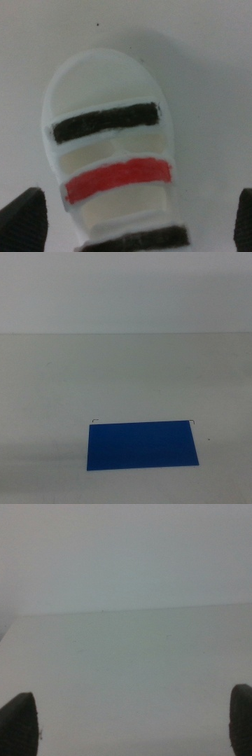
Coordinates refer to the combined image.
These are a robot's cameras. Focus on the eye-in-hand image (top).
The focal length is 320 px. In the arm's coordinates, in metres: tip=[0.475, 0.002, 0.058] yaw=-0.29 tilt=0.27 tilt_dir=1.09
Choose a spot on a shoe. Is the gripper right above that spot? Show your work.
Shoe: at (110, 164)
Where the gripper would land: (141, 202)
Error right in the image ≈ -0.013 m
Error up in the image ≈ 0.015 m
Image right, in the arm's axes = (cos(yaw), sin(yaw)) = (cos(-0.29), sin(-0.29)) = (0.958, -0.286)
Image up, in the arm's axes = (-sin(yaw), cos(yaw)) = (0.286, 0.958)
Move = error right * image right + error up * image up = -0.013 * (0.958, -0.286) + 0.015 * (0.286, 0.958) = (-0.008, 0.018) m
Goal = tip + move = (0.475, 0.002) + (-0.008, 0.018) = (0.467, 0.020) m
Distance to move = sqrt((-0.008)^2 + 0.018^2) = 0.01970 m
Lined up (within 0.02 m)? 0.01970 < 0.02, so yes
